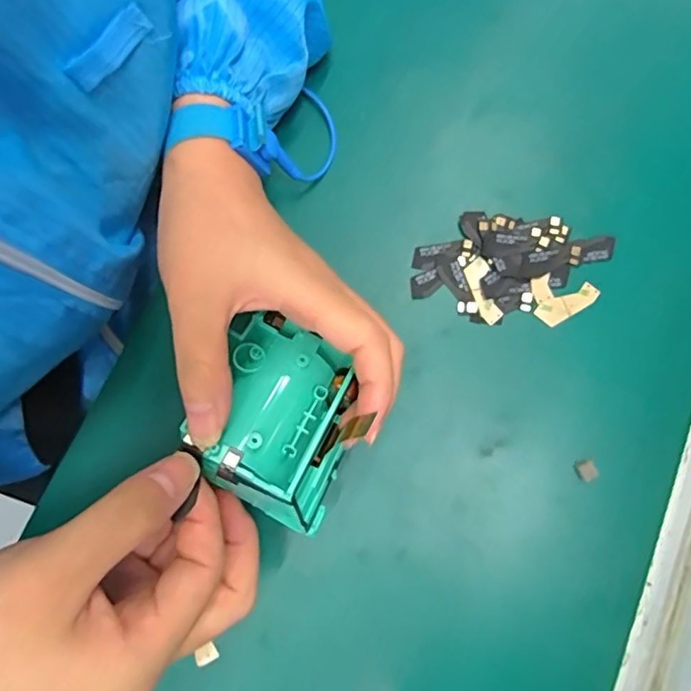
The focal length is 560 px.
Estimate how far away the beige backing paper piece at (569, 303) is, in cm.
32.0
